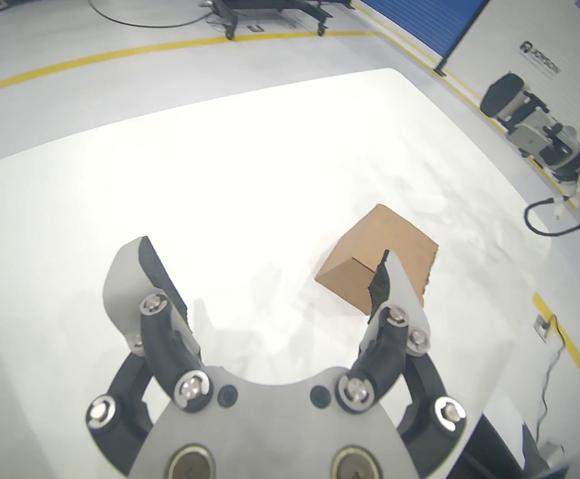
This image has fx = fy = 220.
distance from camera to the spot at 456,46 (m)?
2.095 metres
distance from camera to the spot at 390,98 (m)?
0.492 metres
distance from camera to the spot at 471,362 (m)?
0.274 metres
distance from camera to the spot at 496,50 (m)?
1.910 metres
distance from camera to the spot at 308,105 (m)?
0.396 metres
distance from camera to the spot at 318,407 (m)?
0.056 metres
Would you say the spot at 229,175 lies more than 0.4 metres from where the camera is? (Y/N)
N
